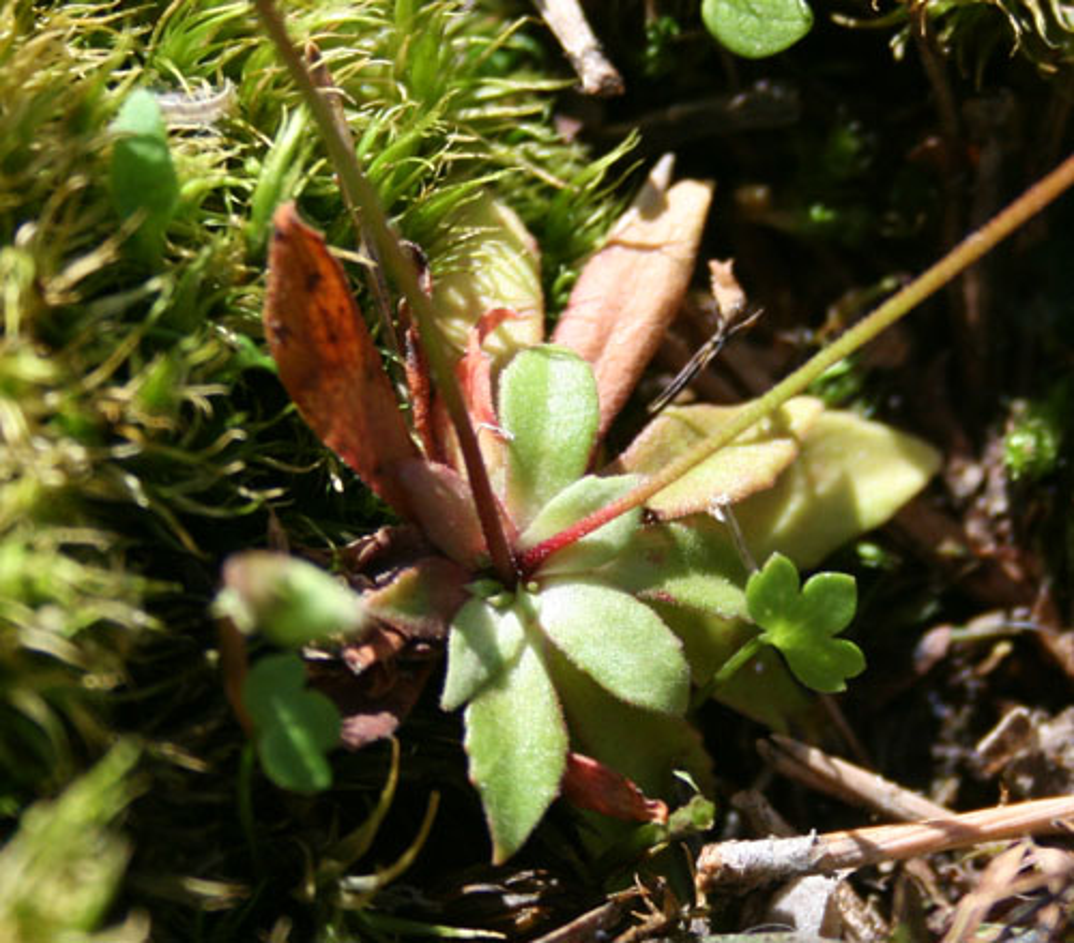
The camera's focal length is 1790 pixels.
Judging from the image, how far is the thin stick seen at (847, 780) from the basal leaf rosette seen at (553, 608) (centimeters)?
1.9 cm.
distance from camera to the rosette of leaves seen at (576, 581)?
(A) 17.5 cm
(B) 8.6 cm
B
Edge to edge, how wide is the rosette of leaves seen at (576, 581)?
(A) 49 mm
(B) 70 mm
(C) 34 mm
C
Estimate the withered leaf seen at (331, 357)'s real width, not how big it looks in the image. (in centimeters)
0.4 cm.
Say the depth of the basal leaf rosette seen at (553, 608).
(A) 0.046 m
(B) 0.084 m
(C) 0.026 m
B
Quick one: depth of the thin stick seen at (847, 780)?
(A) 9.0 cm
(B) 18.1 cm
A
